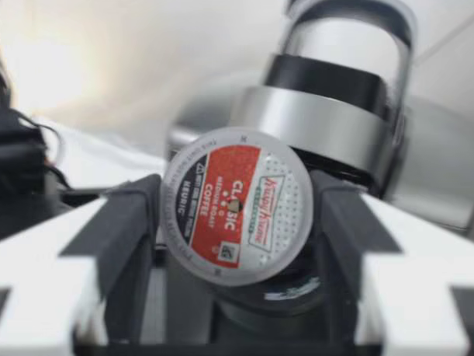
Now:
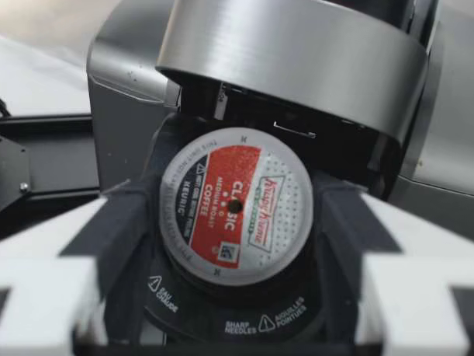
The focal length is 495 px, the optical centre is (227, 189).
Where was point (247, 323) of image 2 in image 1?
[281, 294]
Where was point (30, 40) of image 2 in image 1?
[87, 128]
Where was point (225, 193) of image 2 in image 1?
moved
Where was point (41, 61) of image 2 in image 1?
[95, 144]
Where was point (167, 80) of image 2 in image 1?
hidden
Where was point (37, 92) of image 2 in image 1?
[93, 170]
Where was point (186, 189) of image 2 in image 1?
moved
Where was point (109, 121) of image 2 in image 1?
hidden
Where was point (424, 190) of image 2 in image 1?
hidden
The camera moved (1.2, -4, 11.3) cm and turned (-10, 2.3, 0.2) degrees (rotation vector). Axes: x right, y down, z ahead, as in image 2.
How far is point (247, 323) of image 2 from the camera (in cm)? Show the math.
Same point in image 1: (281, 294)
Lens distortion: small
Without the rotation = (281, 294) rotated by (10, -2.3, -0.2) degrees = (260, 206)
Parallax in y = 206 - 323 = -117 px
Pixels from centre = 206 - 189 = 17 px
Depth = (focal length × move down - pixels from centre × move ahead) / parallax = (495 × (-4) - 17 × 11.3) / (-117) = (-1980 - 192.1) / (-117) = -2172.1 / (-117) = 18.6 cm
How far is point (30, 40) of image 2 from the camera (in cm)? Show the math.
Same point in image 1: (87, 128)
Lens distortion: small
Without the rotation = (87, 128) rotated by (10, -2.3, -0.2) degrees = (59, 37)
Parallax in x = 59 - 30 = 29 px
Pixels from centre = 59 - 227 = -168 px
Depth = (focal length × move right - pixels from centre × move ahead) / parallax = (495 × 1.2 - (-168) × 11.3) / 29 = (594 - (-1898.4)) / 29 = 2492.4 / 29 = 85.9 cm
